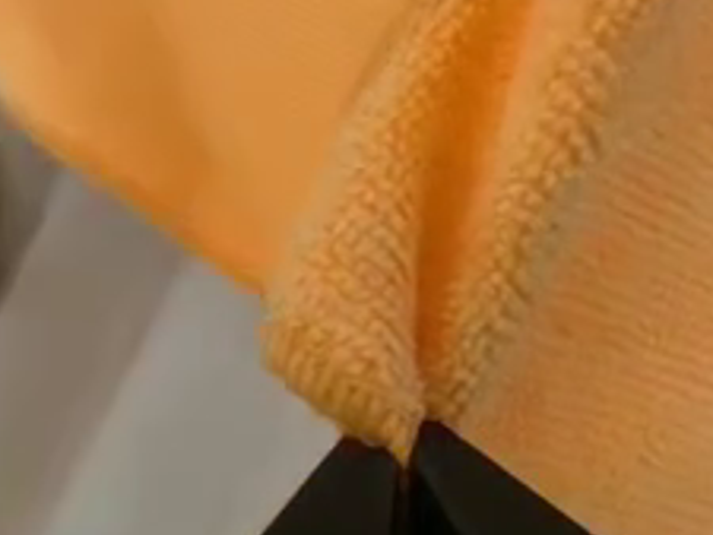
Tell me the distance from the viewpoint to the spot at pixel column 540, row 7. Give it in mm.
124

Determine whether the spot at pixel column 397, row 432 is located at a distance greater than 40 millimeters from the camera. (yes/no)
Yes

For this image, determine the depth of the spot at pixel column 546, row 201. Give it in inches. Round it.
5

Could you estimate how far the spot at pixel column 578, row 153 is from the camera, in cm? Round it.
12

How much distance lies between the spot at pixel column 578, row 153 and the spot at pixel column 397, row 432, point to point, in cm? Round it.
4

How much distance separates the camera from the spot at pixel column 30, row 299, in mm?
260

